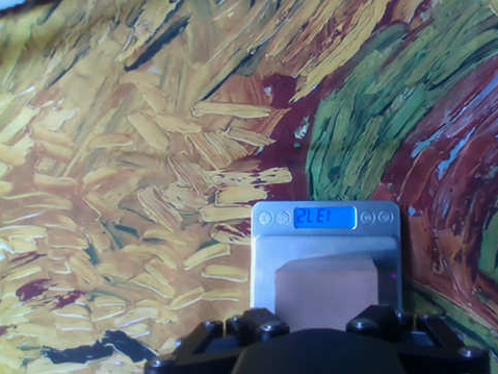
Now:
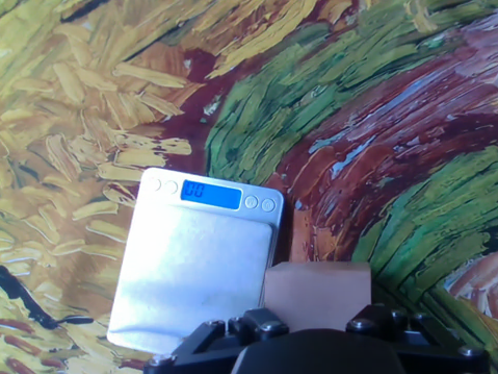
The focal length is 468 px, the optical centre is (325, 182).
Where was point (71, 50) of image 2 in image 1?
[143, 98]
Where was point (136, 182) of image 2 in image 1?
[243, 219]
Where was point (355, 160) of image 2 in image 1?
[459, 156]
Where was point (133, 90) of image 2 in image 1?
[219, 127]
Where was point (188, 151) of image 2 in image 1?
[289, 178]
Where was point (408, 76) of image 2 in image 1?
[495, 62]
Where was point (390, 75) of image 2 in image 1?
[477, 64]
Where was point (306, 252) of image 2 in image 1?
[430, 257]
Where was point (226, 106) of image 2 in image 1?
[316, 126]
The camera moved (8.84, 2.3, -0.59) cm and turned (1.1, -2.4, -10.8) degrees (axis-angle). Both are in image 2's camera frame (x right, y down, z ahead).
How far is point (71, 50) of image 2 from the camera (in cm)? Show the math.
In image 1: (143, 98)
Lens distortion: small
With the camera's turn undone = (143, 98) rotated by (-1.1, 2.4, 10.8) degrees = (183, 78)
Parallax in x = 183 - 71 = 112 px
Pixels from centre = 183 - 325 = -142 px
Depth = (focal length * move right - pixels from centre * move ahead) / parallax = (468 * 8.84 - (-142) * (-0.59)) / 112 = (4137.12 - 83.78) / 112 = 4053.34 / 112 = 36.2 cm
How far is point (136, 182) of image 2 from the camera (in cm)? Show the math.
In image 1: (243, 219)
Lens distortion: small
With the camera's turn undone = (243, 219) rotated by (-1.1, 2.4, 10.8) degrees = (257, 214)
Parallax in x = 257 - 136 = 121 px
Pixels from centre = 257 - 325 = -68 px
Depth = (focal length * move right - pixels from centre * move ahead) / parallax = (468 * 8.84 - (-68) * (-0.59)) / 121 = (4137.12 - 40.12) / 121 = 4097 / 121 = 33.9 cm
